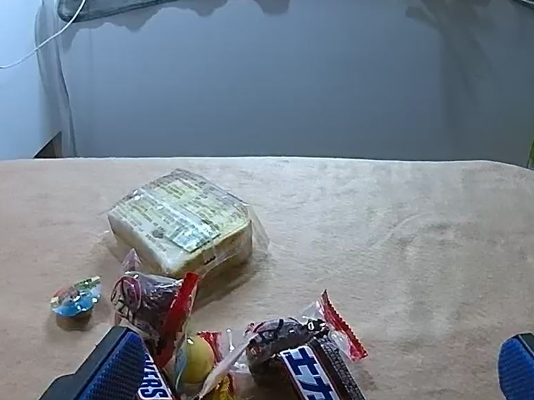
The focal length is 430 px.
Q1. To push the small round candy @ x=77, y=302 off the farther of the photo's left and right edges, which side of it do I poke, right or left?
A1. Left.

Q2. Would nudging the camera rightward bring the small round candy @ x=77, y=302 closer to the middle of the view?
A2. No.

